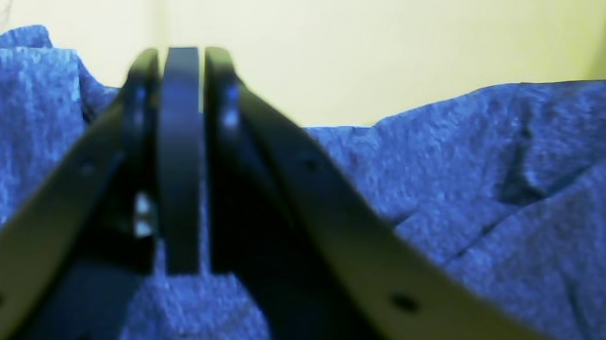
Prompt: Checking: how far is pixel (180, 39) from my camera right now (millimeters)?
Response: 213 mm

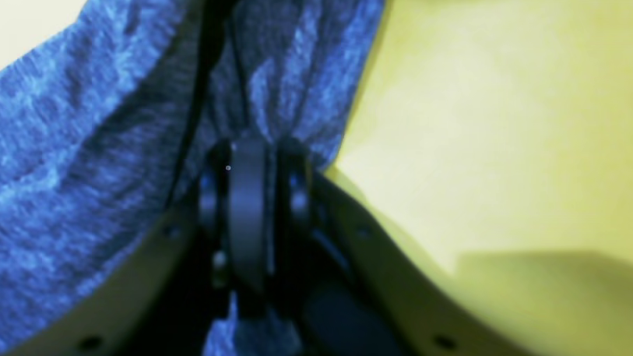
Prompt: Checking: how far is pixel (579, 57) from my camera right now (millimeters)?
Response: 104 mm

